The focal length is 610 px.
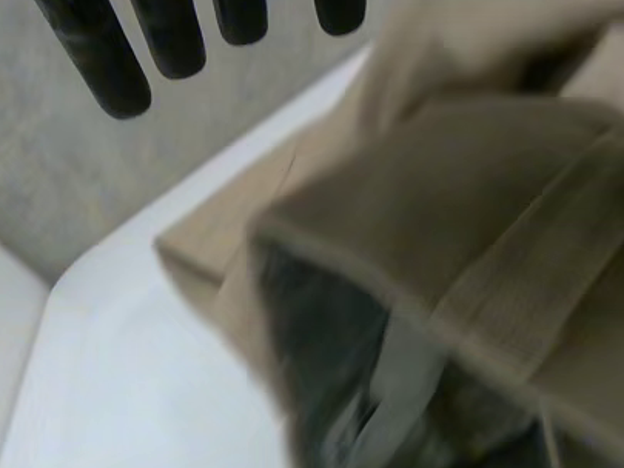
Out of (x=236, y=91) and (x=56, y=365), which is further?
(x=236, y=91)

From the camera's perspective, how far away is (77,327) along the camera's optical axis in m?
0.508

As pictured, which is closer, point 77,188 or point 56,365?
point 56,365

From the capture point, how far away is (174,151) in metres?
0.627

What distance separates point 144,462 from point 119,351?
12.8cm

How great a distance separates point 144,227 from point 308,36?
0.250 m

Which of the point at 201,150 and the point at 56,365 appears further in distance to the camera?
the point at 201,150

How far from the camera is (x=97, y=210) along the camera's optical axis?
2.087 feet

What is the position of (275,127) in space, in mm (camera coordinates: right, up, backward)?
(-36, 106, -602)

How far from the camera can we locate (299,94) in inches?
24.58

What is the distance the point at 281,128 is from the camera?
0.588 meters

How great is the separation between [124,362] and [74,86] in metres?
0.298

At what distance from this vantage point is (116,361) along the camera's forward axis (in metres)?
0.420

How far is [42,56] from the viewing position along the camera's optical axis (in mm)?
563

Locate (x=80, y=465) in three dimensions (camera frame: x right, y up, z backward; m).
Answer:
(-0.130, -0.131, -0.349)

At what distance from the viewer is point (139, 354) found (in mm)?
406

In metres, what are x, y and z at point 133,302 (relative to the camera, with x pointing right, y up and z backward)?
(-0.138, -0.053, -0.478)

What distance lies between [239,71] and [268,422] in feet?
1.353

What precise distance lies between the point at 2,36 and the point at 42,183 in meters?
0.142

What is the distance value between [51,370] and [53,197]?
0.212 m

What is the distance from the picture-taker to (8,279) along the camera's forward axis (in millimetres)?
588
